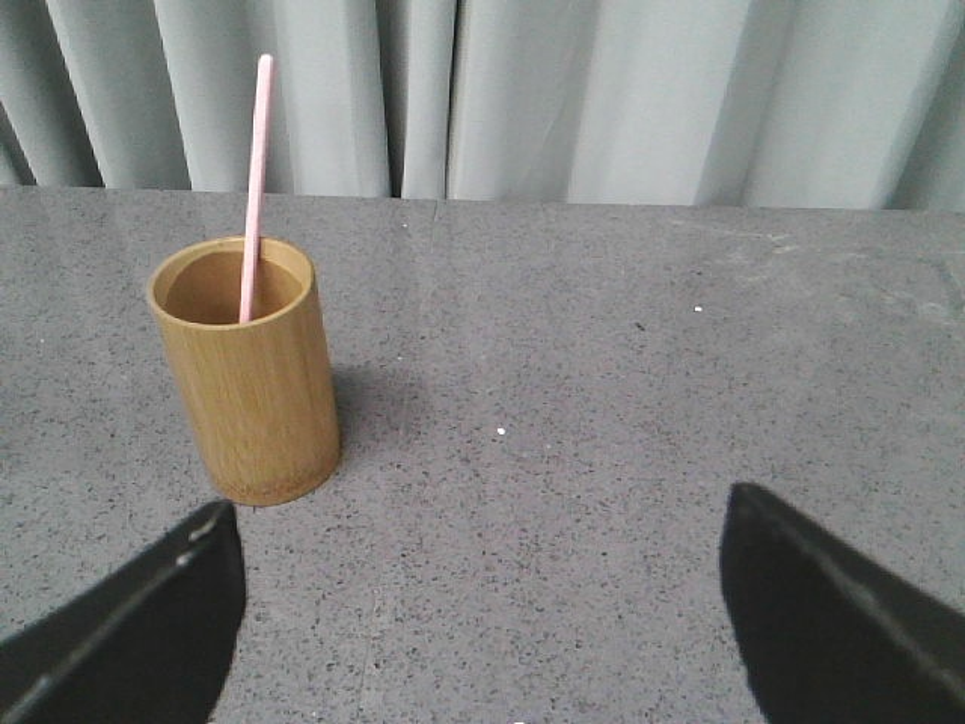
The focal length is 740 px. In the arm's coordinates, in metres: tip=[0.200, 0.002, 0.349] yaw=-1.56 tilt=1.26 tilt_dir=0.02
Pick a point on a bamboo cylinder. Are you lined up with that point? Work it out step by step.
Bamboo cylinder: at (252, 380)
Where the gripper would land, going straight down: below the picture
Gap right in the picture ~ -0.116 m
Gap up in the picture ~ 0.196 m
Picture right, in the arm's axes = (cos(yaw), sin(yaw)) = (cos(-1.56), sin(-1.56)) = (0.011, -1.000)
Picture up, in the arm's axes = (-sin(yaw), cos(yaw)) = (1.000, 0.011)
Move = gap right * picture right + gap up * picture up = -0.116 * (0.011, -1.000) + 0.196 * (1.000, 0.011) = (0.195, 0.118) m
New position = tip + move = (0.200, 0.002) + (0.195, 0.118) = (0.395, 0.120) m
Length of the move = sqrt(0.195**2 + 0.118**2) = 0.228 m
Lined up (within 0.02 m)? 0.228 >= 0.02, so no
